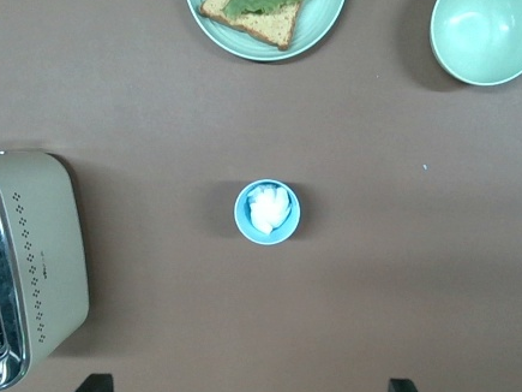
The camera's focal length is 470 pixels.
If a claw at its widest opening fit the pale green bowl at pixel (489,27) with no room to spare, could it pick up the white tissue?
yes
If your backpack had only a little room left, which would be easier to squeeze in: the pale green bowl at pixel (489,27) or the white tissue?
the white tissue
